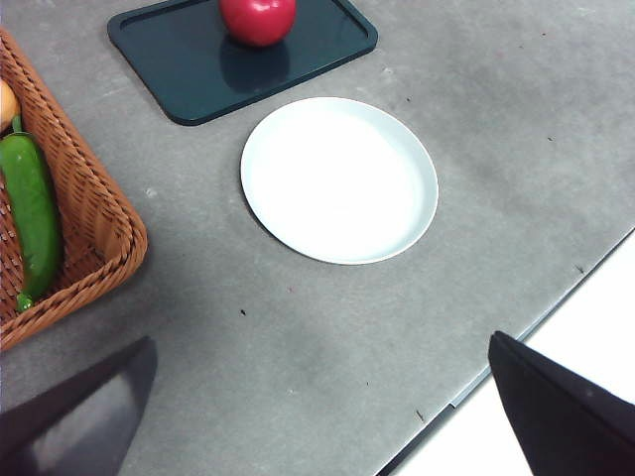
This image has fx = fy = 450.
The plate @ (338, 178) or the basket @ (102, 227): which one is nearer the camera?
basket
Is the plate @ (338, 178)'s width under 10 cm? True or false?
False.
